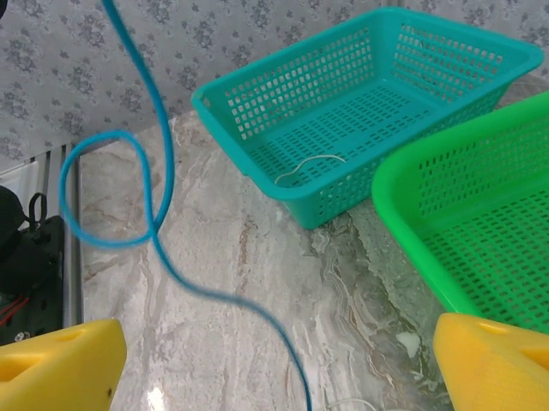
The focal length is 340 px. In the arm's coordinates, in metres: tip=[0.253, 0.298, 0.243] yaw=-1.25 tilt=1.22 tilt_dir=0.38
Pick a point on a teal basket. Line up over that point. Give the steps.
Teal basket: pixel (257, 80)
Where the gripper would land: below the picture
Offset right in the picture ≈ -0.043 m
Offset up in the picture ≈ 0.422 m
Picture right, in the arm's axes = (cos(yaw), sin(yaw)) = (cos(-1.25), sin(-1.25)) = (0.315, -0.949)
Picture up, in the arm's axes = (-sin(yaw), cos(yaw)) = (0.949, 0.315)
Move = offset right × picture right + offset up × picture up = -0.043 × (0.315, -0.949) + 0.422 × (0.949, 0.315) = (0.387, 0.174) m
Target = tip + move = (0.253, 0.298) + (0.387, 0.174) = (0.640, 0.472) m
Distance to move = √(0.387² + 0.174²) = 0.424 m
Lined up before the move (within 0.02 m)? 0.424 ≥ 0.02, so no
